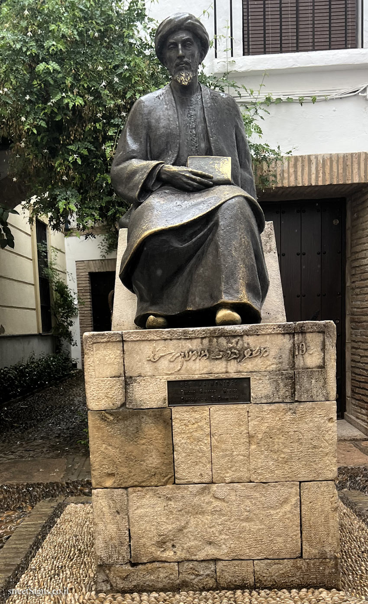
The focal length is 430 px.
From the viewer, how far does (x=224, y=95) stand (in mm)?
2582

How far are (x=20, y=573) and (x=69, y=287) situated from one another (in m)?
8.88

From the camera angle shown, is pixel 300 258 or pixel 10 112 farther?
pixel 300 258

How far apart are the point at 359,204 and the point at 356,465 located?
2.70m

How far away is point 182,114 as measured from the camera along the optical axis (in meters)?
2.52

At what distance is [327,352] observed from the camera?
1.92m

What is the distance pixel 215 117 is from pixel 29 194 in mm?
2833

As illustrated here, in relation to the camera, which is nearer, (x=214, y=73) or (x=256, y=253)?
(x=256, y=253)

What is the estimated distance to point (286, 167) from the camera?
4352 millimetres

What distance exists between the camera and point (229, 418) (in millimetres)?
1939

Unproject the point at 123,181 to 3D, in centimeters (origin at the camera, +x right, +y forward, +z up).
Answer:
(-34, 239, 67)

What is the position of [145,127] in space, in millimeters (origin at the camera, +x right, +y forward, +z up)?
(-225, 2492, 1012)

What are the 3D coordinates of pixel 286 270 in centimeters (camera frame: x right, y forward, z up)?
(122, 511, 37)

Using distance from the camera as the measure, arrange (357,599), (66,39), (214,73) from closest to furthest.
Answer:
(357,599) → (66,39) → (214,73)

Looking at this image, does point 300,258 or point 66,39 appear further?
point 300,258

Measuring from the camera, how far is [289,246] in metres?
5.10

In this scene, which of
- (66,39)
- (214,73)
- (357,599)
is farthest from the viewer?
(214,73)

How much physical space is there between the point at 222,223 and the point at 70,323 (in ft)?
29.0

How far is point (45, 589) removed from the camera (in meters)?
2.04

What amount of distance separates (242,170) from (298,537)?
2.00 meters

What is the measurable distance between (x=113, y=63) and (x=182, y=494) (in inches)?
141

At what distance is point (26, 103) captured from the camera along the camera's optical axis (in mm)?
3836

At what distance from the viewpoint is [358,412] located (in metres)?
4.79
